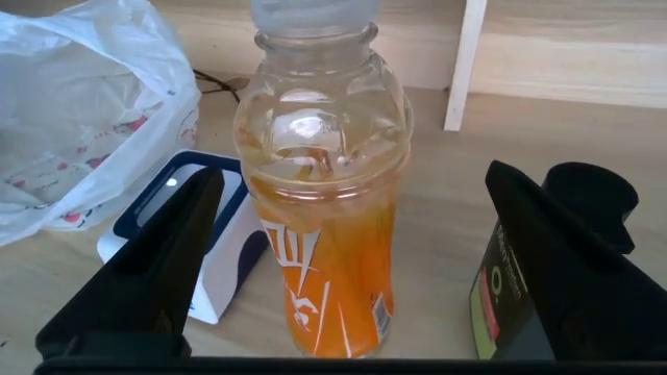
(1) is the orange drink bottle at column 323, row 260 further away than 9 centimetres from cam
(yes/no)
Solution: Yes.
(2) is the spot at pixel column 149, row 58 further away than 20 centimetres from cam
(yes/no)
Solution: Yes.
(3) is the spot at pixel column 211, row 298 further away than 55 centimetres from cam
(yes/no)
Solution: No.
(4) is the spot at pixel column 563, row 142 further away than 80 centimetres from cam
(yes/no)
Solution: No.
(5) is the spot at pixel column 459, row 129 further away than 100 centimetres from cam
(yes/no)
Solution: No.
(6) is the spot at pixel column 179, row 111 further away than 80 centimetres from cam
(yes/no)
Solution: No.
